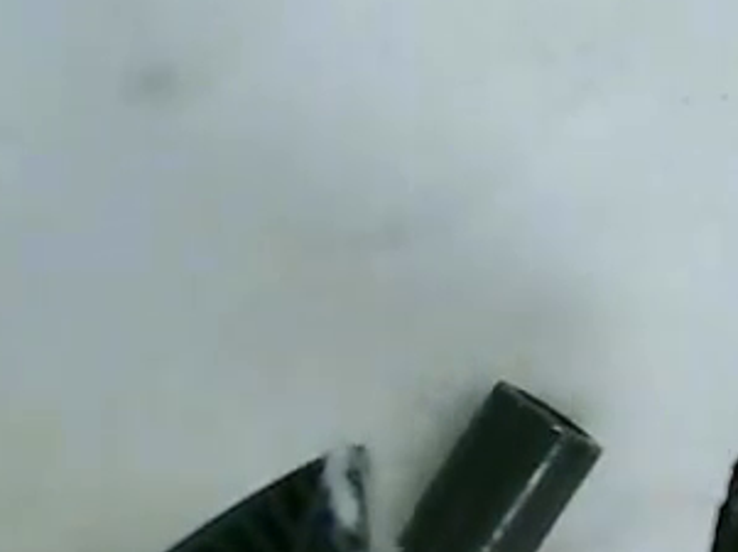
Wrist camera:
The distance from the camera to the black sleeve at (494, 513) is 6 in.
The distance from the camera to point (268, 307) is 7 in.
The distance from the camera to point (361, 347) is 7 in.
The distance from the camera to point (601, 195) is 7 in.
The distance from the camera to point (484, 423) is 6 in.
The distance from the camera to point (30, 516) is 7 in.
